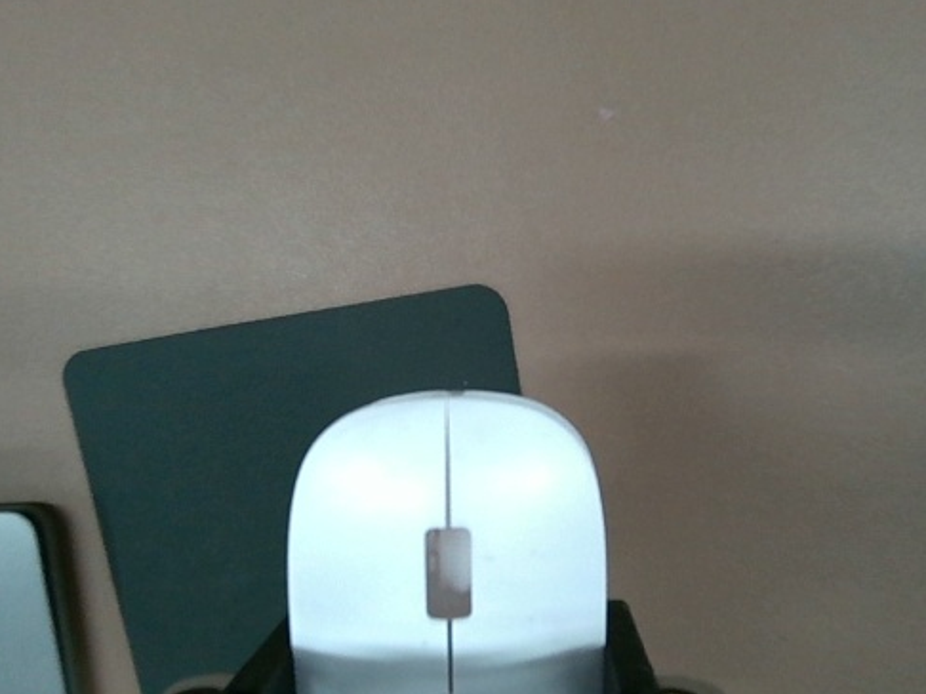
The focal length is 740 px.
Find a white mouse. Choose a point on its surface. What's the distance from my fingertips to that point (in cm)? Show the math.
Where the fingertips would meet: at (458, 661), depth ≈ 16.4 cm
White mouse: at (446, 536), depth ≈ 12.9 cm
Ahead = object depth − fingertip depth = 12.9 − 16.4 = -3.5 cm
Right of the fingertips ≈ 0.0 cm
Down from the fingertips ≈ -3.5 cm
Total distance = √(ahead² + right² + down²) = √((-3.5)² + 0.0² + (-3.5)²) = 4.9 cm
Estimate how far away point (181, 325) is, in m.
0.26
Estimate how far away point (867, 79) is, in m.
0.23
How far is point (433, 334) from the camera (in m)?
0.25
